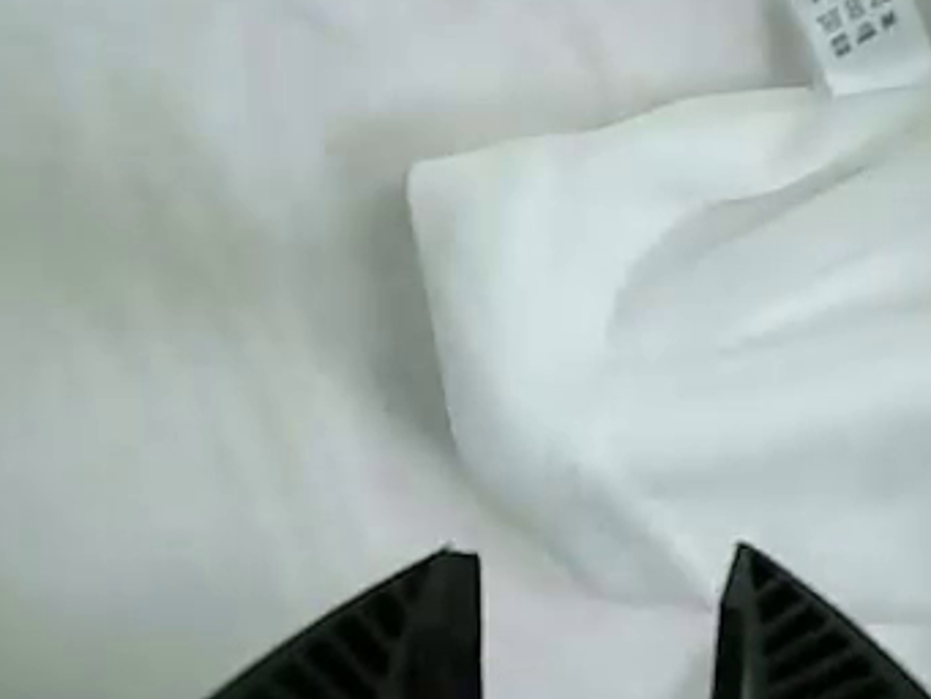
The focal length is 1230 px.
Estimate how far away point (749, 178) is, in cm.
16.7
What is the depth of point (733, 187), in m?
0.17
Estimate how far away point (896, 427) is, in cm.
18.6
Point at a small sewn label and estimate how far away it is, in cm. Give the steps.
Location: (855, 15)
Edge pixels: (815, 56), (915, 6)
Size in the image = √((915 − 815)² + (56 − 6)²) = 112 px
True size ≈ 1.4 cm
Distance from the camera = focal length × true size ÷ size in the image = 1230 × 1.4 ÷ 112 = 15.4 cm
